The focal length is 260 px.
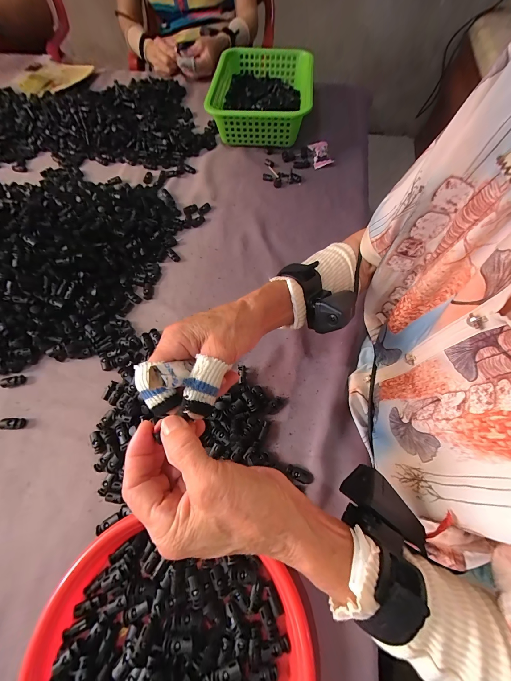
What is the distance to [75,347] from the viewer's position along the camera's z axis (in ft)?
1.265

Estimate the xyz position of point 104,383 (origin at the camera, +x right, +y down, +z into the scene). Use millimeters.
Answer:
(-213, 61, 373)

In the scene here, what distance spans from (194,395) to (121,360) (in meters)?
0.234

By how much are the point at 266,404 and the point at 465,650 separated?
0.248 m

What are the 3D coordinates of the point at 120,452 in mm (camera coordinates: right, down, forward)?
(-163, 135, 319)

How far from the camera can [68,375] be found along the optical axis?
0.381 m

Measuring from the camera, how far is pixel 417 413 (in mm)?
245

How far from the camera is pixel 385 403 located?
29.8cm

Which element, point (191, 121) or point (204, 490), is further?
point (191, 121)

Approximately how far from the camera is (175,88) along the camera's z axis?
0.690 meters

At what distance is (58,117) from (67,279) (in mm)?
480

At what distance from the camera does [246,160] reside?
23.44 inches

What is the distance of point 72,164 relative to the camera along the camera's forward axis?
1.898ft

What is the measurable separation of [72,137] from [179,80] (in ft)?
1.111

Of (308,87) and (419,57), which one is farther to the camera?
(419,57)

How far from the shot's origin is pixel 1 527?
305 mm

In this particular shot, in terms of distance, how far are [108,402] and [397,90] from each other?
1741 mm

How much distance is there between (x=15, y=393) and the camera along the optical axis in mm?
369

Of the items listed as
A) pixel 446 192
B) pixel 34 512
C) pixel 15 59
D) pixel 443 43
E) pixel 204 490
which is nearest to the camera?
pixel 204 490

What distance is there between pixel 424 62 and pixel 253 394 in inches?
66.66

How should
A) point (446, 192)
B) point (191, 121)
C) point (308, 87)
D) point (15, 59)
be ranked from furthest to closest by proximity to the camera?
1. point (15, 59)
2. point (191, 121)
3. point (308, 87)
4. point (446, 192)

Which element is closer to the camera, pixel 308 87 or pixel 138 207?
pixel 138 207

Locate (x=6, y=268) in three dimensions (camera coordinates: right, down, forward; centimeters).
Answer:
(-35.7, -10.3, 37.8)
